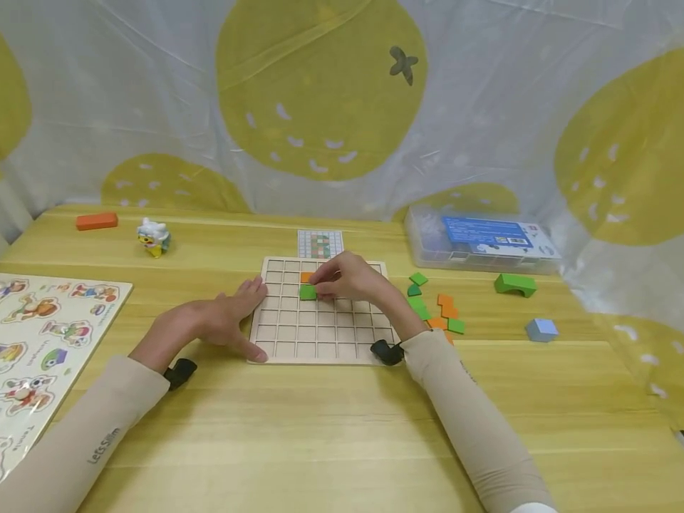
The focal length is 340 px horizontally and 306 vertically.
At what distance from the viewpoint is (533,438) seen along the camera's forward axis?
43.3 cm

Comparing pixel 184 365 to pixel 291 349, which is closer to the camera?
pixel 184 365

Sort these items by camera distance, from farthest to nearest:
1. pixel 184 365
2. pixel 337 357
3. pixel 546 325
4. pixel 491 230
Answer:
pixel 491 230 → pixel 546 325 → pixel 337 357 → pixel 184 365

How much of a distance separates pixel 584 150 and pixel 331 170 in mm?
467

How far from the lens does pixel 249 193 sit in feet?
2.19

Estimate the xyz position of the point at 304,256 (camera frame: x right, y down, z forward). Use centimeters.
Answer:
(-7.0, 0.1, 62.8)

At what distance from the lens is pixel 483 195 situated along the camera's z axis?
69.6 cm

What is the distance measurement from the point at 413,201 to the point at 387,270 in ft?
0.61

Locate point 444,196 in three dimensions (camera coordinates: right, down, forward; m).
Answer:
(0.211, -0.137, 0.694)

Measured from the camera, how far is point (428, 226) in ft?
2.25

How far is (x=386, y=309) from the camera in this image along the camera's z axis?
437 millimetres

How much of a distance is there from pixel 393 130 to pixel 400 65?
4.22 inches

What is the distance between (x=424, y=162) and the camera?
2.075 feet

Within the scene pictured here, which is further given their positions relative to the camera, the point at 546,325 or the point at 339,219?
the point at 339,219

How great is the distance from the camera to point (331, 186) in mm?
659

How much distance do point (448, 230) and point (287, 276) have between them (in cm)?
33.0

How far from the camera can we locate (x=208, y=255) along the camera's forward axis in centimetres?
59.6

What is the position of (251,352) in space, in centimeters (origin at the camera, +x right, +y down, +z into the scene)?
(-12.4, 14.6, 46.0)

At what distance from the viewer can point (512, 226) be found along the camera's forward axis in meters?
0.71

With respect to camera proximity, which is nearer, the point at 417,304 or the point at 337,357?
the point at 337,357

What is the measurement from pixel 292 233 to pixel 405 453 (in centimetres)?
45.5

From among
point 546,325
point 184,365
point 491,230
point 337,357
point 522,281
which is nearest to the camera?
point 184,365

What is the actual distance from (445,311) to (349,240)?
0.781 ft
